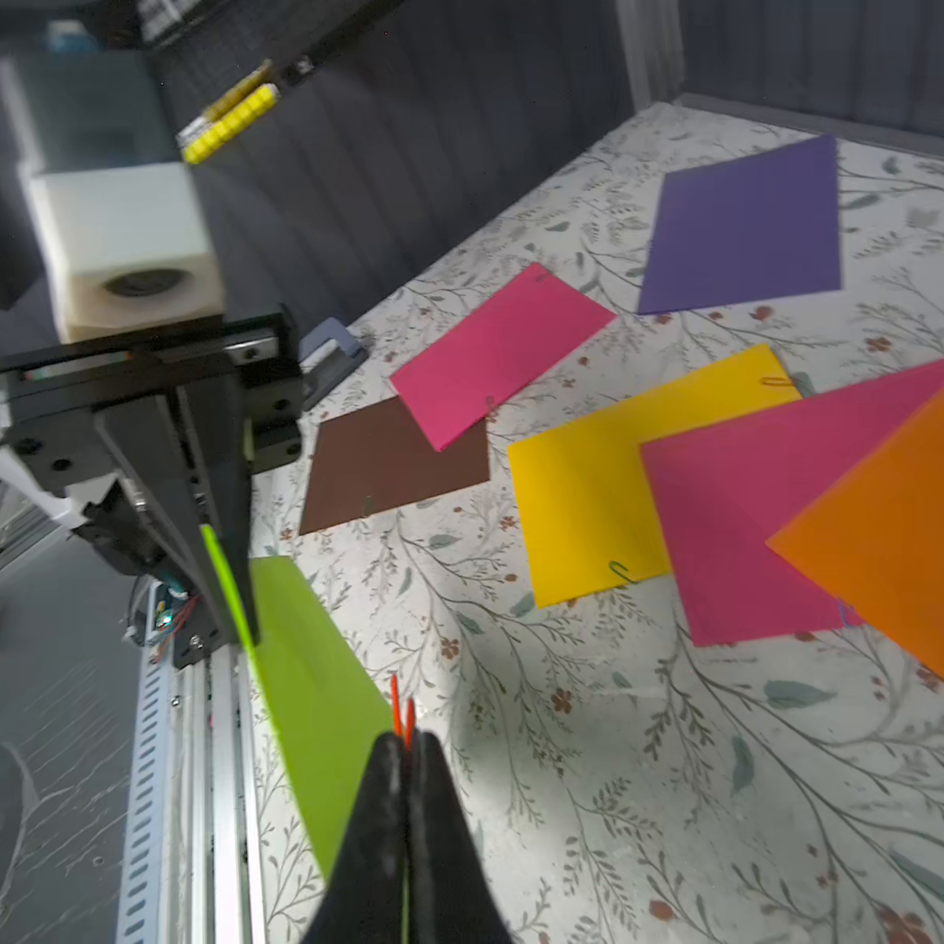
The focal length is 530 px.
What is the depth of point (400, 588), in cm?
44.1
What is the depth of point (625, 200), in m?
0.596
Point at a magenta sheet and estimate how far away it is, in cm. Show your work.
Pixel: (538, 316)
Endpoints: (413, 415), (575, 289)
Apparent size = sqrt((575 - 413)**2 + (415 - 289)**2) = 205 px
Physical size ~ 20.7 cm
Distance from the camera = focal length * physical size / apparent size = 530 * 20.7 / 205 = 53.5 cm
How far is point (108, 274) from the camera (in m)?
0.114
